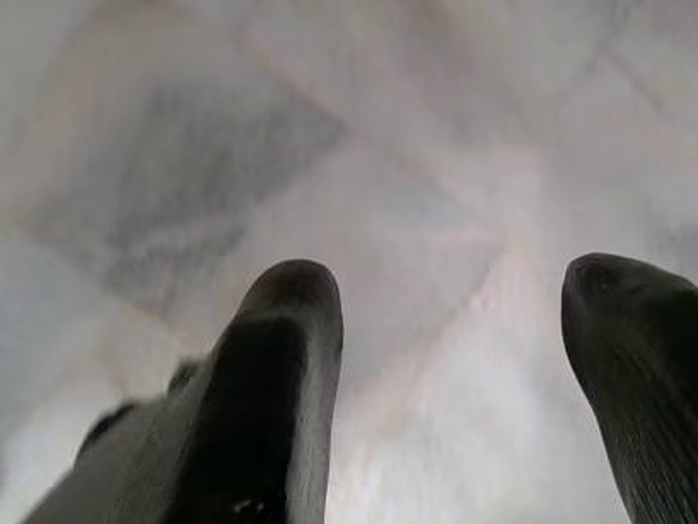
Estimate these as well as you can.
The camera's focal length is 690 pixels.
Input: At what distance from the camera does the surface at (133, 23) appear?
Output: 64.8 centimeters
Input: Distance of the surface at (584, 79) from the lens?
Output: 64.0 centimeters
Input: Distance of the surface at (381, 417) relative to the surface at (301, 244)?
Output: 17.7 centimeters
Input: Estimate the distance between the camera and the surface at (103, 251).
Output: 65.3 centimeters
